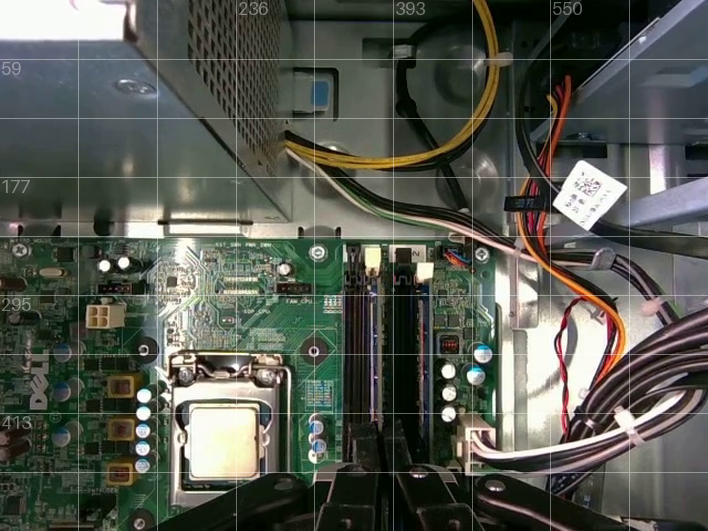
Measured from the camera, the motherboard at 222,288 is 0.194 meters away.
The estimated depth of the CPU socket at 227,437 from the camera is 0.185 meters.
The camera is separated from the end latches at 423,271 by 0.177 meters.
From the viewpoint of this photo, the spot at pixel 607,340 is 0.191 meters away.
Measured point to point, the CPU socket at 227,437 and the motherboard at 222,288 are 0.064 meters apart.
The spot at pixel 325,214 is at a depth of 0.205 meters.
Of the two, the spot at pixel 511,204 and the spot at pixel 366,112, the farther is the spot at pixel 366,112.
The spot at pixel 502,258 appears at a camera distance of 0.199 meters.
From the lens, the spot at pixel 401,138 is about 0.207 meters away.
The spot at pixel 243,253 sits 0.195 meters from the camera.
